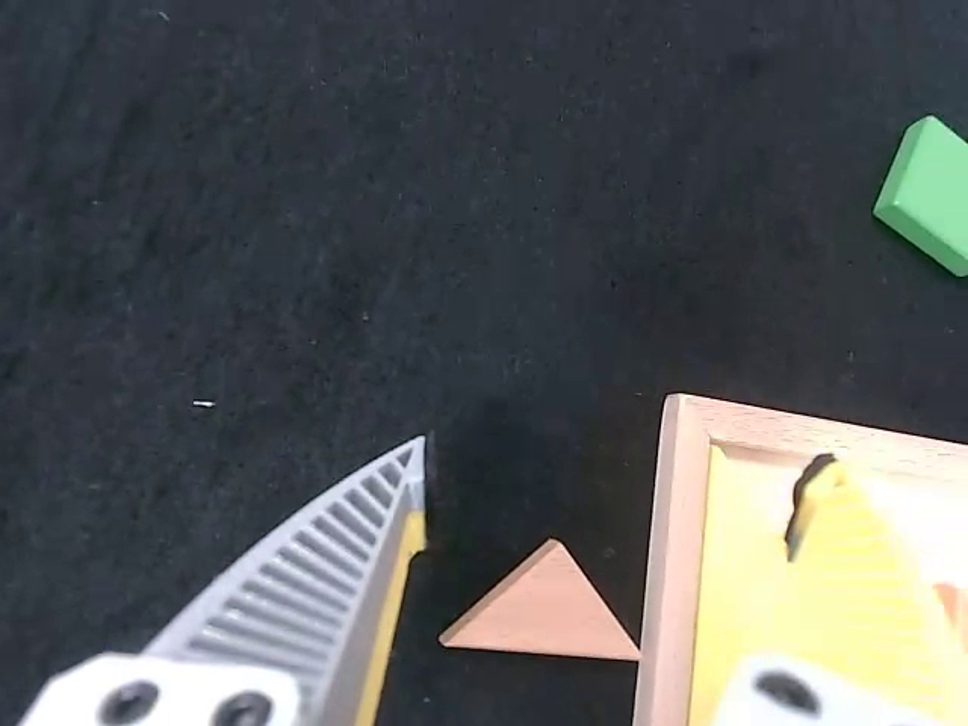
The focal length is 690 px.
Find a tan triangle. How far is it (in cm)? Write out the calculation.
Pixel: (543, 613)
Edges: (539, 654), (547, 540)
Apparent size = sqrt((547 - 539)^2 + (654 - 540)^2) = 114 px
True size: about 2.6 cm
Distance from the camera = focal length * true size / apparent size = 690 * 2.6 / 114 = 15.7 cm
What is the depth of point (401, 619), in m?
0.156
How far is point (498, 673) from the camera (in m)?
0.159
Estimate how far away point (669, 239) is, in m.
0.186
